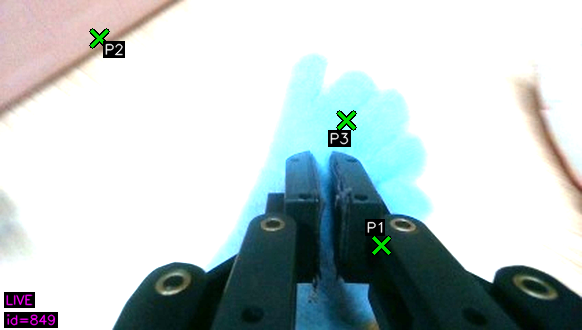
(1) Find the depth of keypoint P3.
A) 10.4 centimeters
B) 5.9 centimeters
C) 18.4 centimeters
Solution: A
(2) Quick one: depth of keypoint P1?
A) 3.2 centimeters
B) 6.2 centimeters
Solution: B
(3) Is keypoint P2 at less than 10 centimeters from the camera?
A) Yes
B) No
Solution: B
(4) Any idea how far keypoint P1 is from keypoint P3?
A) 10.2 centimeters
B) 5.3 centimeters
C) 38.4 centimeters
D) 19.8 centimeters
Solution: B
